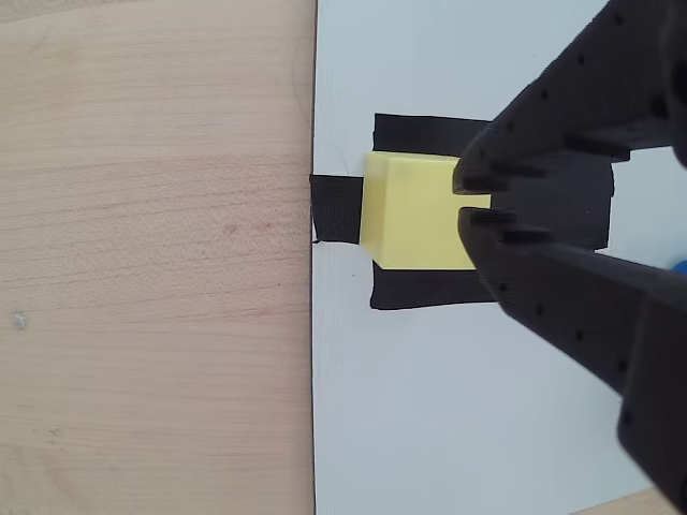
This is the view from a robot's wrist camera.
Q: Now find how far the spot at (462,488) is from the spot at (419,359). [mm]
A: The direct distance between the spot at (419,359) and the spot at (462,488) works out to 69 millimeters.
Q: 400 millimeters: is the spot at (99,390) farther than that from the camera? Answer yes or no.
A: No
Q: Please tell me the depth of the spot at (627,240) as seen from the camera. [mm]
A: In this image, the depth of the spot at (627,240) is roughly 319 millimeters.
Q: So how far away from us is the spot at (287,403) in this picture in mm?
A: The camera depth at the spot at (287,403) is 300 millimeters.
